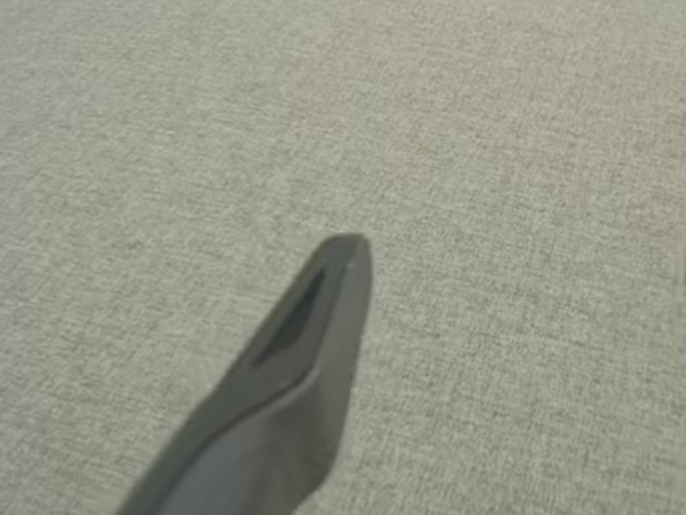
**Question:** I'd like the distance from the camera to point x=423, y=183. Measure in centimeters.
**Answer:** 23.7

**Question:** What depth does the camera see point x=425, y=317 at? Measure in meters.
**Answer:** 0.203

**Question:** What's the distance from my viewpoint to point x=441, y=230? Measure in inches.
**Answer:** 8.8

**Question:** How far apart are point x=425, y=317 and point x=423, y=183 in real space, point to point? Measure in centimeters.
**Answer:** 5.1

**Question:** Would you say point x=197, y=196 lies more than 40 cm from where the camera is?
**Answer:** No.

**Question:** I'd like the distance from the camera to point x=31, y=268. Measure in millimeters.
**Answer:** 231

